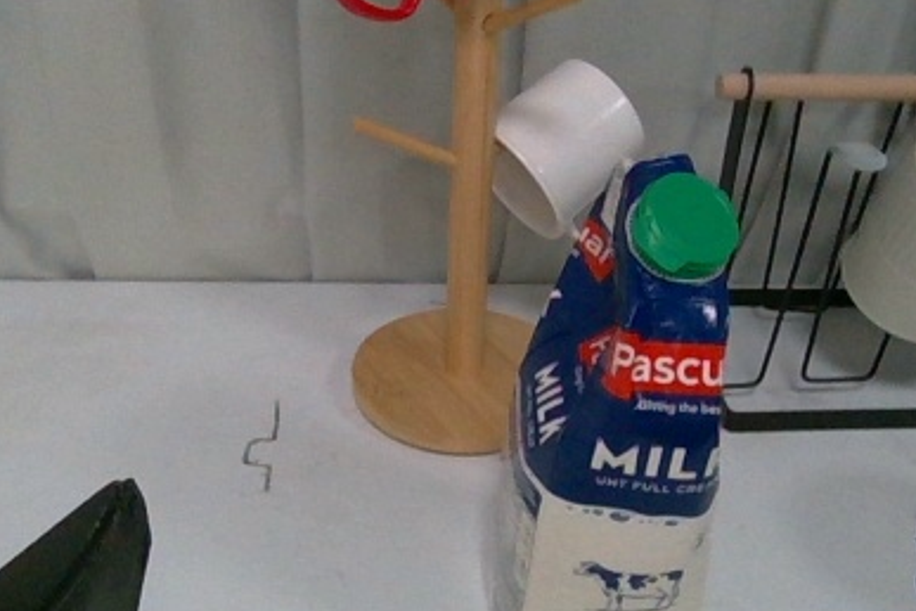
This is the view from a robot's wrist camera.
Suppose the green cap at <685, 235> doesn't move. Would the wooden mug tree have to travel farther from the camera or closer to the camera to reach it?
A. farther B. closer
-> B.
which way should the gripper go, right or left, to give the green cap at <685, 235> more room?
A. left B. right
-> A.
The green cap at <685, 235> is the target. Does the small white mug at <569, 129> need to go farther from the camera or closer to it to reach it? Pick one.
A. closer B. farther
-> A.
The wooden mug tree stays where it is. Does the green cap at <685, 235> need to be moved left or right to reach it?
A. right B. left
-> B.
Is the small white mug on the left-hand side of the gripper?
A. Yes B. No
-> B.
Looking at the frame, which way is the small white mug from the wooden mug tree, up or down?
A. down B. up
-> B.
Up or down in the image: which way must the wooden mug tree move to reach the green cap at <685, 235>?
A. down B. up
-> B.
